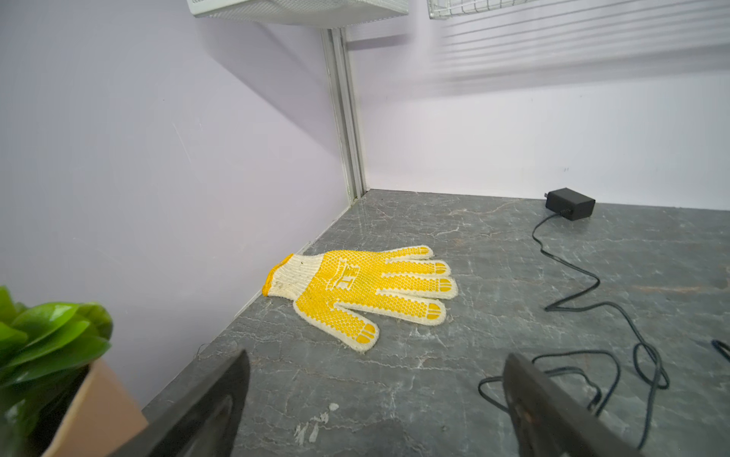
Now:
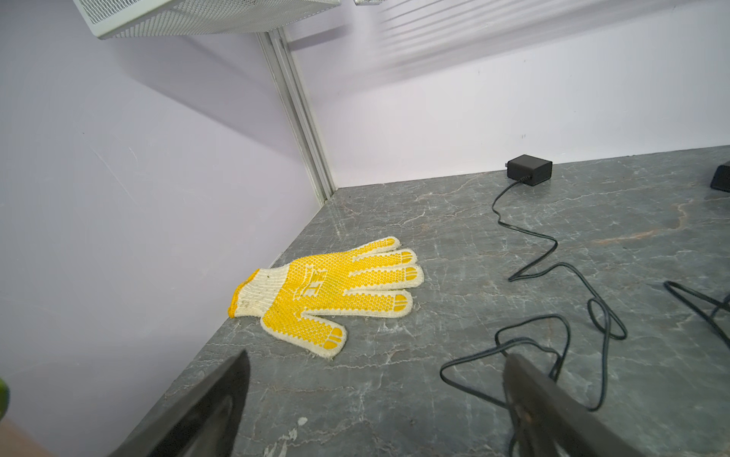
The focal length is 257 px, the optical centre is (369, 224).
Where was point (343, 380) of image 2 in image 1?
[375, 375]
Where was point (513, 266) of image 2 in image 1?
[549, 296]
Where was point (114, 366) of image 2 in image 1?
[155, 321]
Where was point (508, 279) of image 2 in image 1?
[544, 308]
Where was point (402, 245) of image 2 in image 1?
[435, 255]
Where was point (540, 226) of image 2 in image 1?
[578, 262]
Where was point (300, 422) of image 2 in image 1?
[332, 407]
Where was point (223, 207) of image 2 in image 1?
[267, 189]
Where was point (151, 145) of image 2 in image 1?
[216, 120]
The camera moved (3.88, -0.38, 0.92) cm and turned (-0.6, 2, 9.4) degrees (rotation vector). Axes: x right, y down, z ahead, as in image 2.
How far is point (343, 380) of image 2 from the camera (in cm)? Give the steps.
In image 1: (375, 375)
Lens distortion: small, but non-square pixels can throw off triangulation
Depth ≈ 21.8 cm
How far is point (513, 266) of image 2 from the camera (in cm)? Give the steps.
In image 1: (549, 296)
Lens distortion: small
Without the rotation = (549, 296) rotated by (0.6, -2, -9.4) degrees = (544, 263)
Shift in x = 544 - 513 = 31 px
Pixels from centre = 544 - 369 = 175 px
Depth = (focal length · move right - pixels from centre · move ahead) / shift = (257 · 3.88 - 175 · 0.92) / 31 = (997.16 - 161) / 31 = 836.16 / 31 = 27.0 cm
